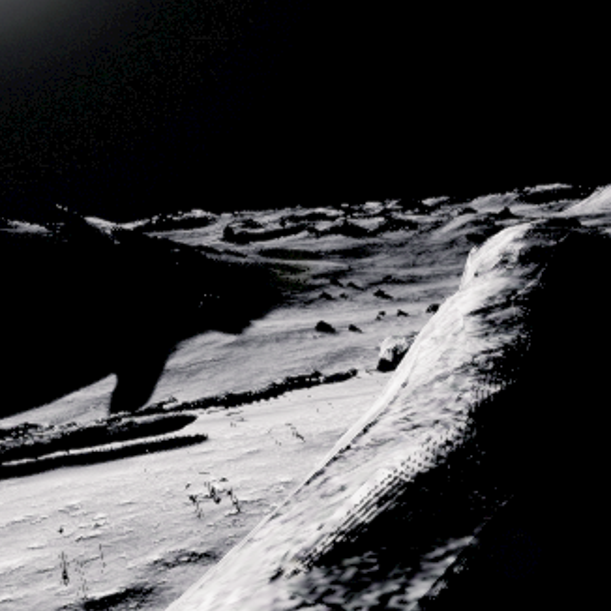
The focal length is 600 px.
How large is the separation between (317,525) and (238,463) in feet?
7.92

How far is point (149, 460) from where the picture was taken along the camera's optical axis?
4.82 meters

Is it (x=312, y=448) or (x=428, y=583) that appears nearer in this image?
(x=428, y=583)

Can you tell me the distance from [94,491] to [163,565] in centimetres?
157

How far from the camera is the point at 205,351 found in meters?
66.4

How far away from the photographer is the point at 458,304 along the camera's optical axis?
12.3ft

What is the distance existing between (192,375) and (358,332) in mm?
18344

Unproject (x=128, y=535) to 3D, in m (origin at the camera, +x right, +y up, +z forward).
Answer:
(-0.84, -1.11, 2.89)

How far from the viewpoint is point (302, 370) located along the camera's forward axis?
50.3 metres

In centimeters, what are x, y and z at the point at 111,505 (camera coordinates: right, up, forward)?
(-108, -114, 344)

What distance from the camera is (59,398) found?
59.1 metres

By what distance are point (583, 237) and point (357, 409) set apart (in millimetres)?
2997

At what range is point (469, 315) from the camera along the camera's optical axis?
3357 mm

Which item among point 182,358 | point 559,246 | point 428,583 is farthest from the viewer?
point 182,358

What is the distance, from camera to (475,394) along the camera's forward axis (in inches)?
95.7

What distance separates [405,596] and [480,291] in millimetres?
2707

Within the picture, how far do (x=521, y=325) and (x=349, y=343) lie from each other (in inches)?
2215

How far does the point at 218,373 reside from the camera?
55.3 metres

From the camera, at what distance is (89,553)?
2.70 metres

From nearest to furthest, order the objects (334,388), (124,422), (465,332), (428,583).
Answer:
1. (428,583)
2. (465,332)
3. (124,422)
4. (334,388)

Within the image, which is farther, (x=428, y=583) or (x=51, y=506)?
(x=51, y=506)

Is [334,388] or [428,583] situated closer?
[428,583]

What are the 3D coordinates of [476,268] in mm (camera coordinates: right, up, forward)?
(1324, 267, 4533)
